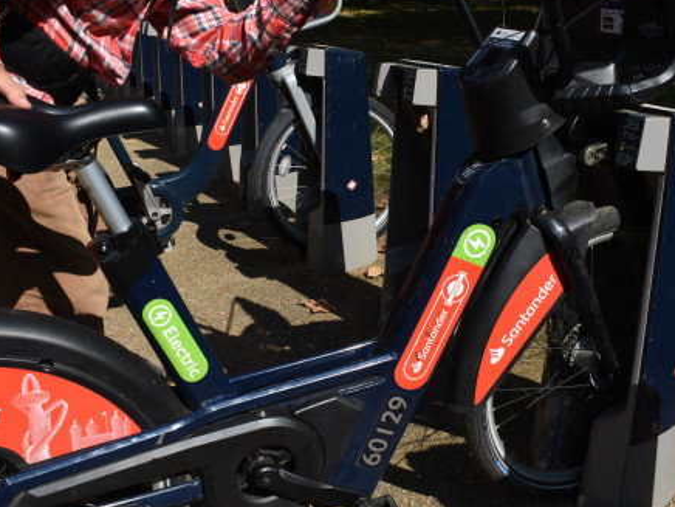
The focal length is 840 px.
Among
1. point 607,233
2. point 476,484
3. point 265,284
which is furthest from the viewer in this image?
point 265,284

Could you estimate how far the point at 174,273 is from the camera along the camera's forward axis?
5.03 metres

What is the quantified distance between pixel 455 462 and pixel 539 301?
101 cm

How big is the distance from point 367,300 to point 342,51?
4.37ft

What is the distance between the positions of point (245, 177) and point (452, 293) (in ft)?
12.6

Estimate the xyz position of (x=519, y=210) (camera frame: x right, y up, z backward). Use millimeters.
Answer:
(500, 119, -2300)

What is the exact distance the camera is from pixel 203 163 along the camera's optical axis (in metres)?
5.09

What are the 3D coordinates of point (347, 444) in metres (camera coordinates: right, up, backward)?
(0.03, -0.54, -2.39)

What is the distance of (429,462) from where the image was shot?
3124 millimetres

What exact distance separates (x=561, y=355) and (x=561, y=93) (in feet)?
3.33

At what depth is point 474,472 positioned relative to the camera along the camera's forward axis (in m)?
3.07

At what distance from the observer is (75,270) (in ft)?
8.99

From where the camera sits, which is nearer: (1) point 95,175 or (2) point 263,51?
(1) point 95,175

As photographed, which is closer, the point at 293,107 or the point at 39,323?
the point at 39,323

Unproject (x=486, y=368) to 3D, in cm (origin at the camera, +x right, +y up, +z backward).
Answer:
(42, -32, -237)

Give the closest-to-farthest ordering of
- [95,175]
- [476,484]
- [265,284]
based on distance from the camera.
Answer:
[95,175], [476,484], [265,284]

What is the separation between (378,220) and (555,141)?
292 centimetres

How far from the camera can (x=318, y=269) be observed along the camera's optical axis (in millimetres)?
4871

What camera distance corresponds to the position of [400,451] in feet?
10.4

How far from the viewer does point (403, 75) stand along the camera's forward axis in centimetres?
344

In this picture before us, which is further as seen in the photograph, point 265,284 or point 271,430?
point 265,284

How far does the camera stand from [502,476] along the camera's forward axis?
279 cm

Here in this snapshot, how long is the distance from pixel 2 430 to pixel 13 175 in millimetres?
634
